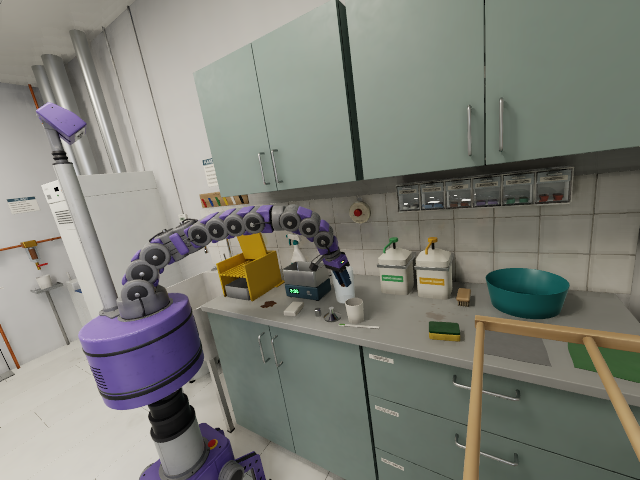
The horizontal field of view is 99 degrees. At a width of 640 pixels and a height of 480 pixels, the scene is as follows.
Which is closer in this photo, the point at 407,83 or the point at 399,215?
the point at 407,83

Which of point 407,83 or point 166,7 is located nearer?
point 407,83

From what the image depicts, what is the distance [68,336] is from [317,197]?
357.1 cm

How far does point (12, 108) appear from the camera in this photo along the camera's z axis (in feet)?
9.22

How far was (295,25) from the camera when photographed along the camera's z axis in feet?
3.45

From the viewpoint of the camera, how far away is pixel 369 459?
1166 mm

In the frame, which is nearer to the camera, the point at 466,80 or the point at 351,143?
the point at 466,80

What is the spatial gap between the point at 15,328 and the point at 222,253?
257.9 cm

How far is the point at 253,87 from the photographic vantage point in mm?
1224

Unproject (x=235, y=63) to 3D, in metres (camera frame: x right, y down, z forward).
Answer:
(-0.379, -0.792, 1.237)

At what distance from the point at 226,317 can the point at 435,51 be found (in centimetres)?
140.9

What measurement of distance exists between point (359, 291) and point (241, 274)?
620mm

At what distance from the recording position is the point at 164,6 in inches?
70.05

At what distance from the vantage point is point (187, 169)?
2.11 meters

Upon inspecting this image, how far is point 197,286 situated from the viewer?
2103mm

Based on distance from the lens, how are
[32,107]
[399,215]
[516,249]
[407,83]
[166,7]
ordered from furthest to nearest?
[32,107]
[166,7]
[399,215]
[516,249]
[407,83]

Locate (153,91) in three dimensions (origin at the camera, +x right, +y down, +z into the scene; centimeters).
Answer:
(-124.6, -111.1, 206.3)

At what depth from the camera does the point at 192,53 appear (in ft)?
5.80

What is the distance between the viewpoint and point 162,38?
1866 millimetres

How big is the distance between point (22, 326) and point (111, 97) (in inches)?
100.23

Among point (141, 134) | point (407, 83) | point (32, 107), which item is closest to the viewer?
point (407, 83)

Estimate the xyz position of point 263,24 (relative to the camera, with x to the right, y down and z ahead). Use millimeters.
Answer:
(-300, -1143, 1462)

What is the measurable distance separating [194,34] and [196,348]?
1.85 m
